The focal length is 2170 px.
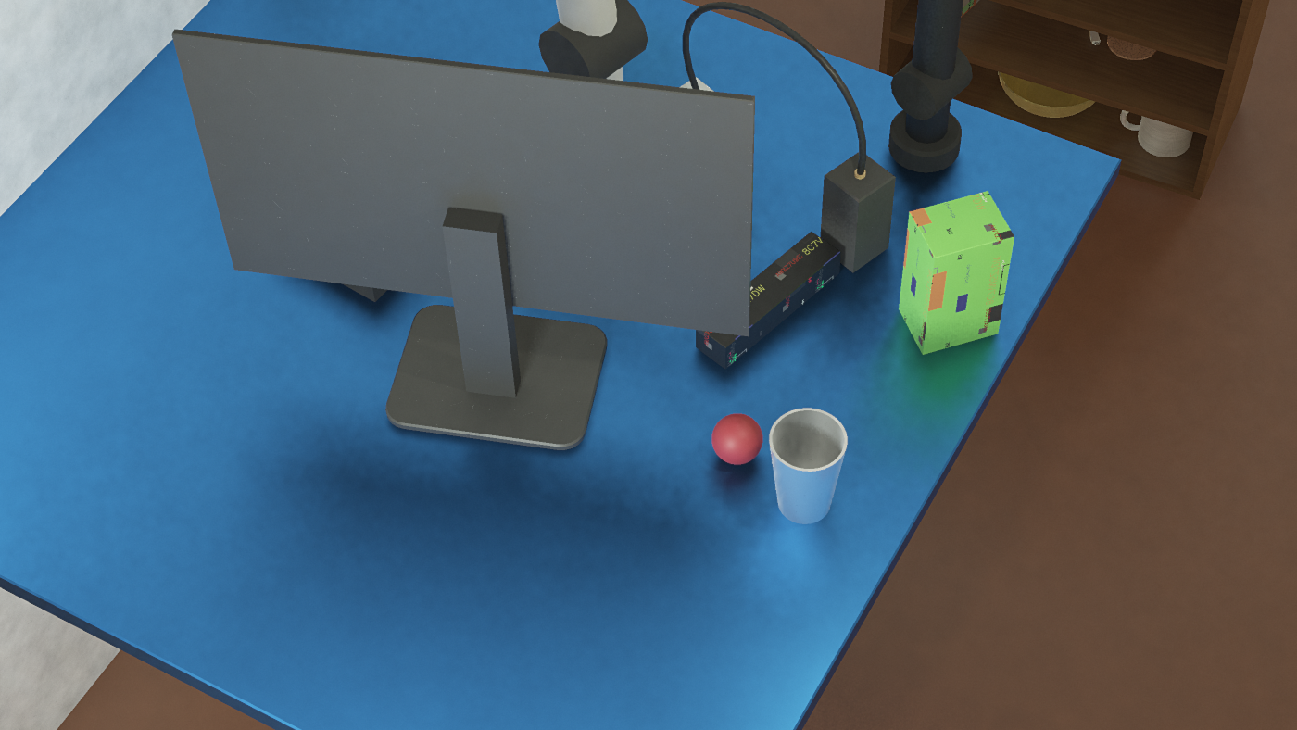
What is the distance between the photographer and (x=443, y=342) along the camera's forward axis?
2396mm

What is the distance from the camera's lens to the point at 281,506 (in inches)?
89.72

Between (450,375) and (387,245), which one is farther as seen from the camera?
(450,375)

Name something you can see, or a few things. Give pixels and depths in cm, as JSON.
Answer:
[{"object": "monitor", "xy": [481, 212], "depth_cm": 215.1}, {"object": "ball", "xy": [736, 438], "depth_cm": 225.9}]

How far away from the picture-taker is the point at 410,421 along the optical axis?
233.0cm

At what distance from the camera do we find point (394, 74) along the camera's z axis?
2021 mm

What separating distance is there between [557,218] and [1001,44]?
1.75 metres

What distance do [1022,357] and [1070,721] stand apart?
658 millimetres

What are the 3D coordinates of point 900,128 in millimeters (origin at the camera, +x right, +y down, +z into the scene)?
(295, -278, 2547)

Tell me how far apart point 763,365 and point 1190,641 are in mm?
1103

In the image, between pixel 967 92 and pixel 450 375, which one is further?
pixel 967 92

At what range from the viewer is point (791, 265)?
241.5cm

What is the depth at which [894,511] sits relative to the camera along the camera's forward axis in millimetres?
2258

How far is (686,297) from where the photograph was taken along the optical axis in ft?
7.22

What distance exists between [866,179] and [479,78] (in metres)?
0.55

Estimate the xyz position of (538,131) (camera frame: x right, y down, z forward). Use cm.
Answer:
(-10.4, -22.1, 204.6)

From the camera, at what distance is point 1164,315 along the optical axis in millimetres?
3537
